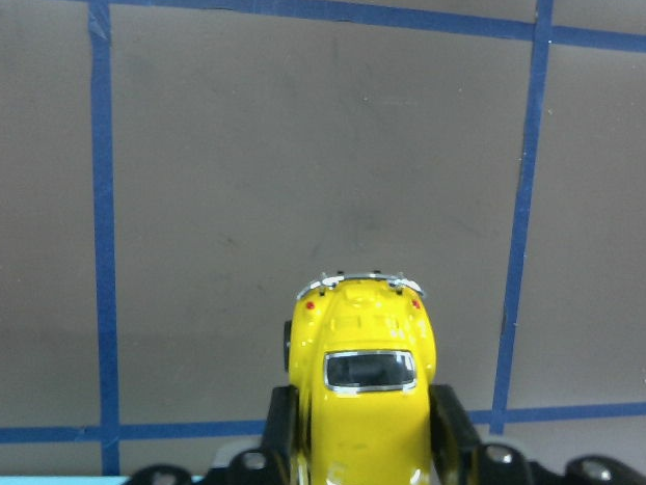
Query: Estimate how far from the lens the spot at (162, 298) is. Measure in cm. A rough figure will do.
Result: 27
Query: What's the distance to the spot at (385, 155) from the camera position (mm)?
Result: 273
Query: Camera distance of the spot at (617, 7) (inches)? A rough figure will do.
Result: 11
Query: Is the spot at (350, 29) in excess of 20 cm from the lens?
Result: yes
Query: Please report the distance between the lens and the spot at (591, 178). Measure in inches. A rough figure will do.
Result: 11
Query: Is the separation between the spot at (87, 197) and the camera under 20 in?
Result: yes
